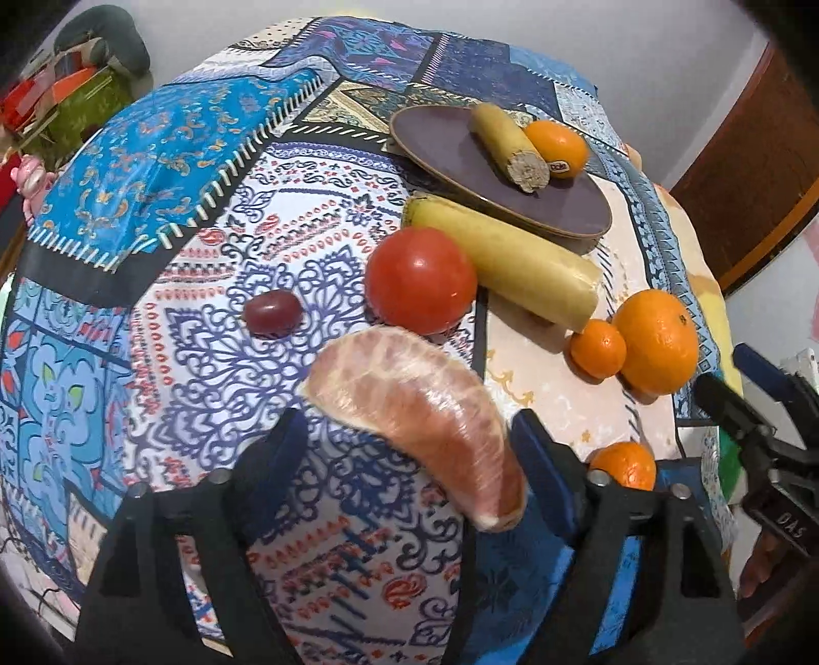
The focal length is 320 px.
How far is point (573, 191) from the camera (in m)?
0.233
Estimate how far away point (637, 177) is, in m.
0.296
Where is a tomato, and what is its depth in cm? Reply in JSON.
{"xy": [419, 278], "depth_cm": 12.1}
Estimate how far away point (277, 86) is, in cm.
21.9
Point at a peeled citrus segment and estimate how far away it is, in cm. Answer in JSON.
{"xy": [379, 379], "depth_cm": 11.8}
